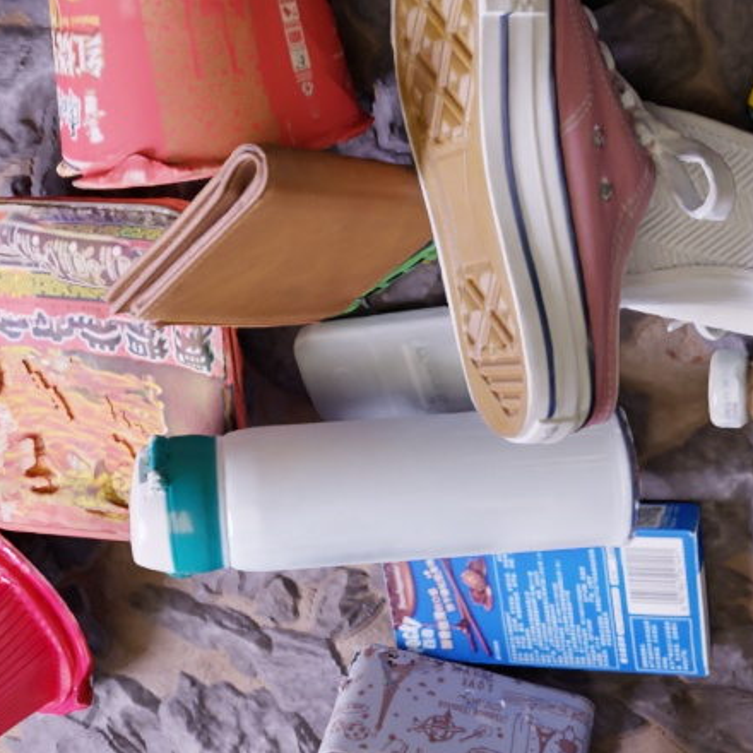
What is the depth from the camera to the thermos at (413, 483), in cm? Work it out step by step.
Edges: (129, 509), (634, 474)
True size across the view ≈ 23.0 cm
Apparent size = √((634 − 129)² + (509 − 474)²) = 506 px
Focal length ≈ 1570 px
Depth = focal length × true size ÷ apparent size = 1570 × 23.0 ÷ 506 = 71.4 cm
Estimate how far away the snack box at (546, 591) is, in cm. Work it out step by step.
Edges: (389, 607), (705, 589)
True size across the view ≈ 15.6 cm
Apparent size = √((705 − 389)² + (607 − 589)²) = 317 px
Depth = focal length × true size ÷ apparent size = 1570 × 15.6 ÷ 317 = 77.3 cm
